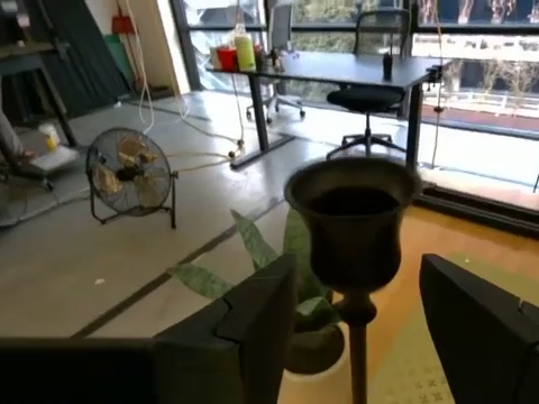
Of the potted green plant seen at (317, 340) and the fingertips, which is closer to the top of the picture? the fingertips
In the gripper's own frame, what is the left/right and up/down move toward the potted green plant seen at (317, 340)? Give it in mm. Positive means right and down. -18, 196
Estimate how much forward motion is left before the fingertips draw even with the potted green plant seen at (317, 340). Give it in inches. 7.8
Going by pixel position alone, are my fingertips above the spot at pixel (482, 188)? no
